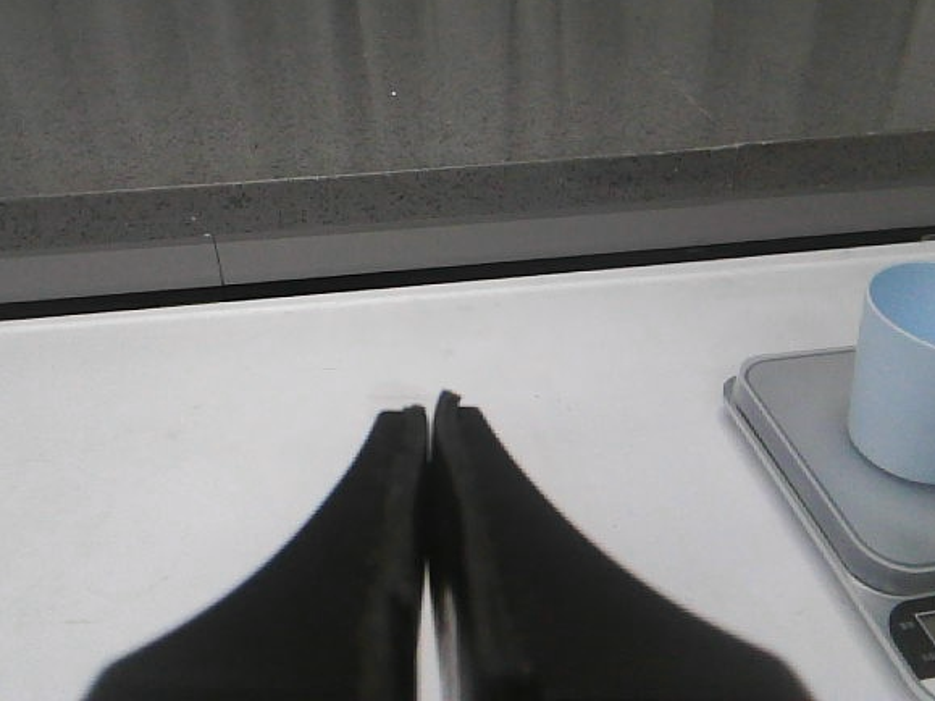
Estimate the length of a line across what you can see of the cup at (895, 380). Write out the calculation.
Physical span ≈ 9.5 cm
Endpoints: (895, 265), (895, 474)
Span in pixels = 474 − 265 = 209 px
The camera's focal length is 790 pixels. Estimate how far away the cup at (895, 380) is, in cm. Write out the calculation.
Distance = focal length × physical span ÷ span in pixels = 790 × 9.5 ÷ 209 = 35.9 cm
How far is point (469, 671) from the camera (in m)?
0.072
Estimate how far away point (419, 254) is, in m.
0.586
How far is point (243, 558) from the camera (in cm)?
39.2
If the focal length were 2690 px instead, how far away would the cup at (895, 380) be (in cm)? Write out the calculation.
Distance = focal length × physical span ÷ span in pixels = 2690 × 9.5 ÷ 209 = 122.3 cm
